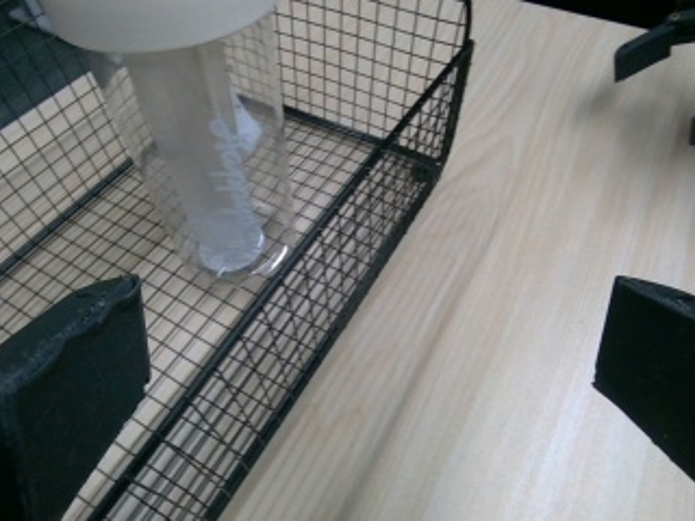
Does point x=237, y=287 fall at a range of less than 0.36 meters from the camera?
(A) No
(B) Yes
=> (B) Yes
So how far away from us is point x=333, y=168 in this picture?
(A) 0.350 meters
(B) 0.640 meters
=> (A) 0.350 meters
If I drew a straight line from point x=237, y=287 to point x=587, y=276, how long would it be?
(A) 0.214 meters
(B) 0.102 meters
=> (A) 0.214 meters
Quick one: depth of point x=161, y=265?
(A) 0.157 meters
(B) 0.564 meters
(C) 0.297 meters
(D) 0.083 meters
=> (C) 0.297 meters
When you look at this photo, can you tell me which of the two, point x=235, y=209 or point x=524, y=296, is positioned farther away from the camera that took it?
(A) point x=524, y=296
(B) point x=235, y=209
=> (A) point x=524, y=296
